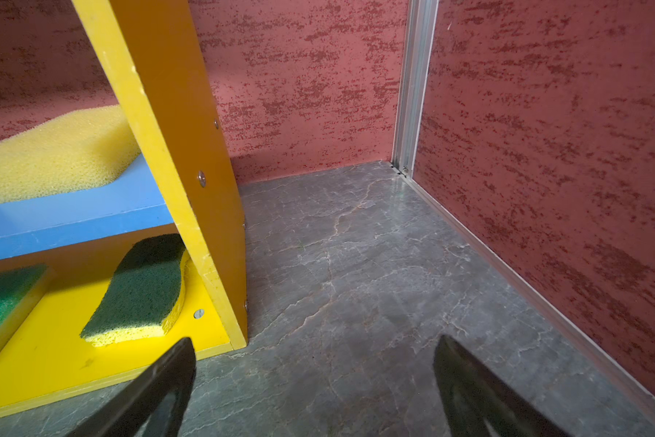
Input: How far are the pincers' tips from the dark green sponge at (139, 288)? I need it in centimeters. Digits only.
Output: 21.2
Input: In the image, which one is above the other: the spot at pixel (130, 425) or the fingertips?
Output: the fingertips
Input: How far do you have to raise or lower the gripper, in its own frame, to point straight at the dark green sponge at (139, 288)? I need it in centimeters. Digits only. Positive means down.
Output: 7.7
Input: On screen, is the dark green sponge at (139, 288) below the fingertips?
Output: no
